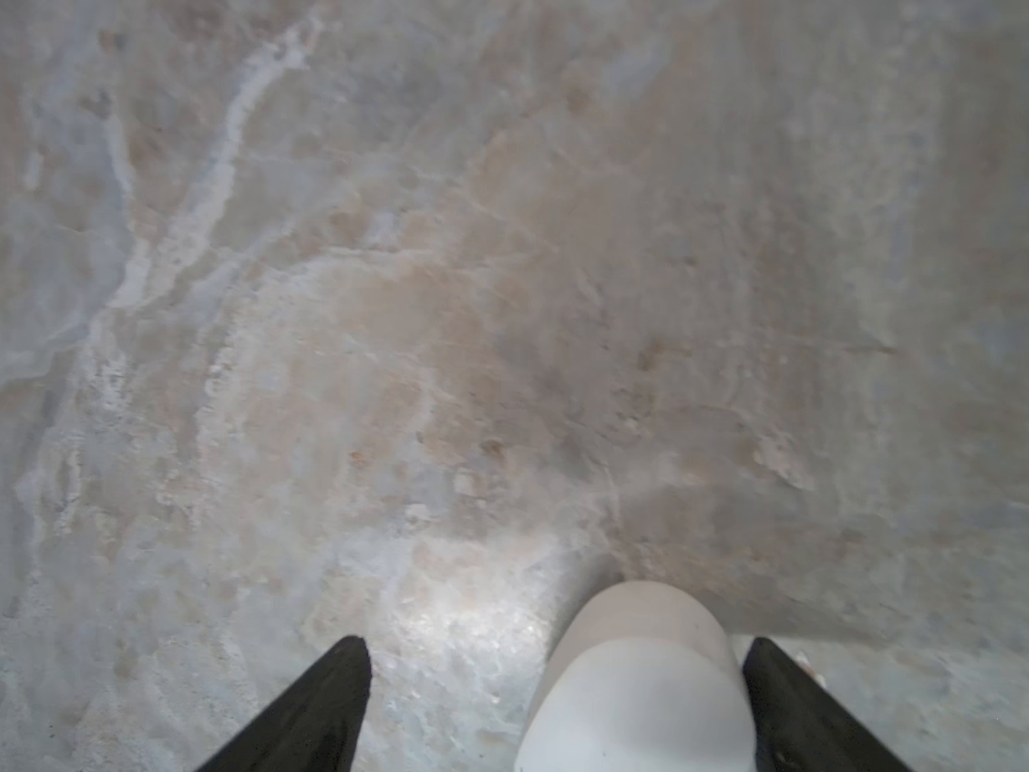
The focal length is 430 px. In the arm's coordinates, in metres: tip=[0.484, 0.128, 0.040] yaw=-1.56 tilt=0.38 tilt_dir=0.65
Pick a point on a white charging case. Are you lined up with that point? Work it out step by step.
White charging case: pixel (640, 682)
Going straight down, the gripper lands at: (558, 611)
Error right in the picture: about 0.021 m
Error up in the picture: about 0.008 m (as if seen from straight overhead; perspective puts the point's pixel below the landing spot)
Picture right, in the arm's axes = (cos(yaw), sin(yaw)) = (cos(-1.56), sin(-1.56)) = (0.011, -1.000)
Picture up, in the arm's axes = (-sin(yaw), cos(yaw)) = (1.000, 0.011)
Move = error right * picture right + error up * picture up = 0.021 * (0.011, -1.000) + 0.008 * (1.000, 0.011) = (0.008, -0.021) m
New position = tip + move = (0.484, 0.128) + (0.008, -0.021) = (0.492, 0.107) m
Length of the move = sqrt(0.008^2 + (-0.021)^2) = 0.022 m
Lined up (within 0.02 m)? 0.022 >= 0.02, so no
